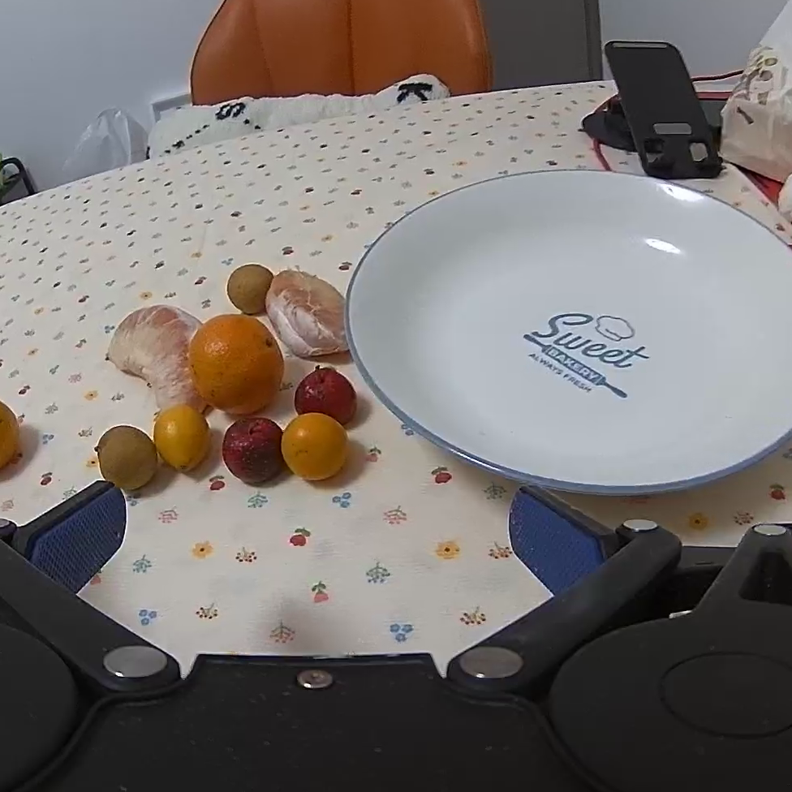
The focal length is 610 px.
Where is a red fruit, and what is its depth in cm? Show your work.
Pixel: (249, 449)
Opposite edges: (250, 418), (254, 484)
Span in the image = sqrt((254 - 250)^2 + (484 - 418)^2) = 66 px
Physical span: about 2.6 cm
Distance from the camera = focal length * physical span / span in the image = 610 * 2.6 / 66 = 24.0 cm
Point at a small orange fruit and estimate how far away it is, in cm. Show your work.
Pixel: (236, 361)
Opposite edges: (192, 373), (282, 355)
Span in the image = sqrt((282 - 192)^2 + (373 - 355)^2) = 92 px
Physical span: about 3.9 cm
Distance from the camera = focal length * physical span / span in the image = 610 * 3.9 / 92 = 25.9 cm
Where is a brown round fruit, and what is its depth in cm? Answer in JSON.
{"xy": [249, 285], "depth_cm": 31.6}
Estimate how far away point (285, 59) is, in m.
0.850
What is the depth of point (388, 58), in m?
0.781
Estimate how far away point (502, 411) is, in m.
0.229
